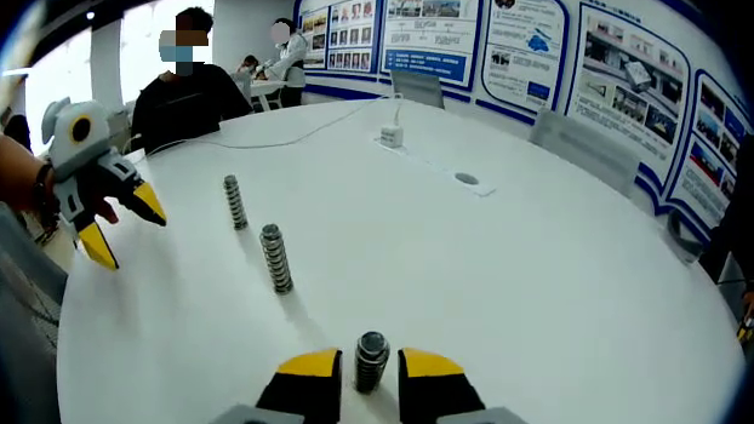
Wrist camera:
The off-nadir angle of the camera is 57°.
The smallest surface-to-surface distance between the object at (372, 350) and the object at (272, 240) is 8.6 centimetres.
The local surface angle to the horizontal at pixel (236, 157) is 0°.
